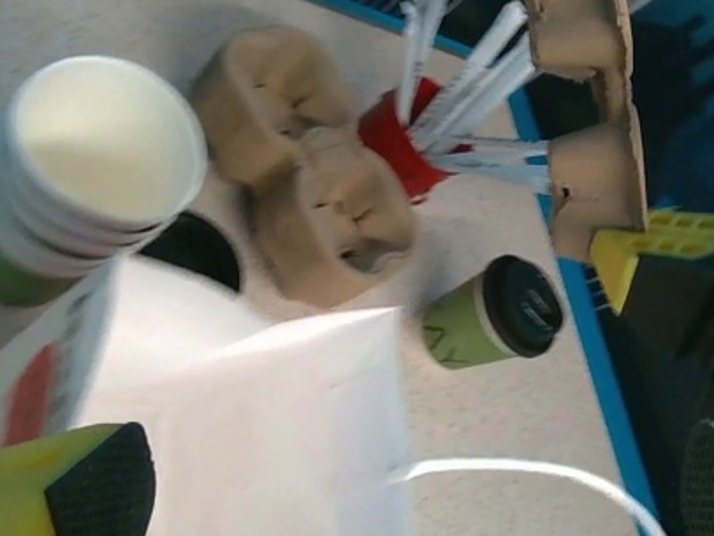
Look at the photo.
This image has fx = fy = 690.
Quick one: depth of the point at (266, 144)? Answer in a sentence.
I'd estimate 49 cm.
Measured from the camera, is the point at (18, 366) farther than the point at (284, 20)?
nope
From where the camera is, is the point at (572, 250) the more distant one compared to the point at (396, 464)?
yep
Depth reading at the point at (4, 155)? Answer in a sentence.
Its depth is about 31 cm.
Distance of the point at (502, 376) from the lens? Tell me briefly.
Estimated at 70 cm.
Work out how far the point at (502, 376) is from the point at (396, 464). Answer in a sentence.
The distance is about 47 cm.
